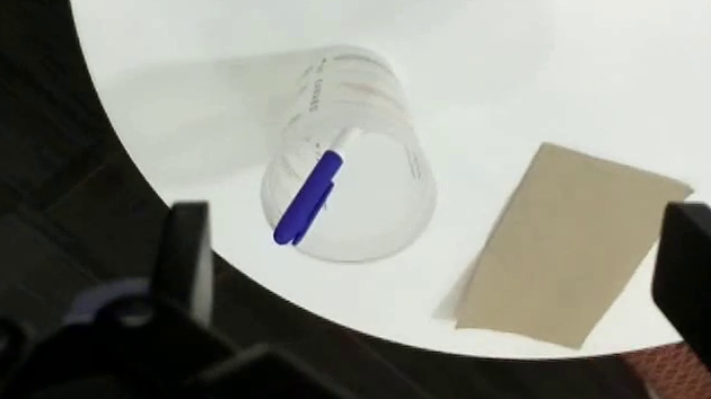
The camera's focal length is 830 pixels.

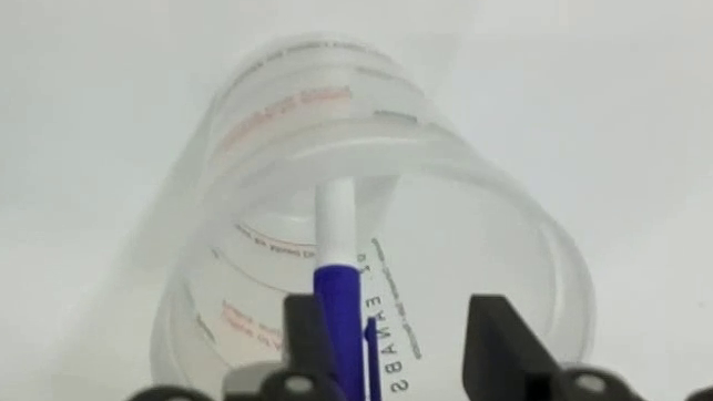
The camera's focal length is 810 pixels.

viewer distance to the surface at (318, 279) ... 7.4 inches
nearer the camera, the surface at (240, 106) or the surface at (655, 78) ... the surface at (240, 106)
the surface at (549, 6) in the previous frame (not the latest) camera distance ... 19.2 inches
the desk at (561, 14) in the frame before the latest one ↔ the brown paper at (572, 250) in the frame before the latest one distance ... 7.1 inches
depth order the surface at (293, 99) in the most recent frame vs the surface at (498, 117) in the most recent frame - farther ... the surface at (498, 117) in the most recent frame
